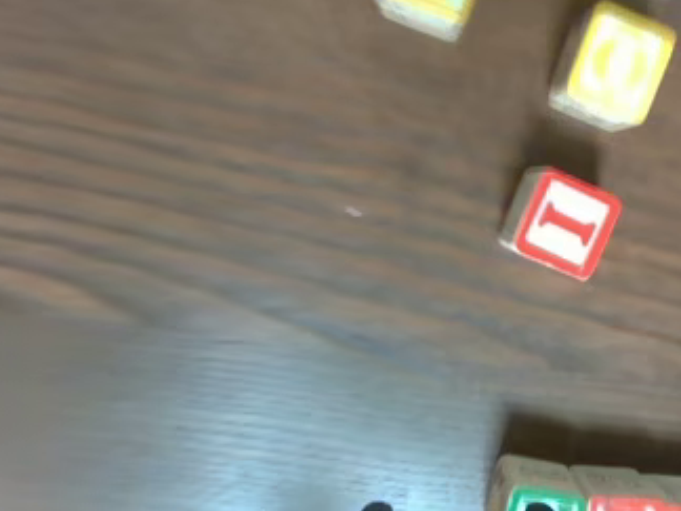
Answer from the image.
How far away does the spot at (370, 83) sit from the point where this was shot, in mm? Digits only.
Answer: 257
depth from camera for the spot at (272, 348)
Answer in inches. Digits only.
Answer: 10.6
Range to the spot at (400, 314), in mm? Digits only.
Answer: 265
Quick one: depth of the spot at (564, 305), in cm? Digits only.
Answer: 26.1
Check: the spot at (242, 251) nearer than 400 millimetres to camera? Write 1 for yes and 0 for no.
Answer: 1
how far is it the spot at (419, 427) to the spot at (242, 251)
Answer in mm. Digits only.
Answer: 97
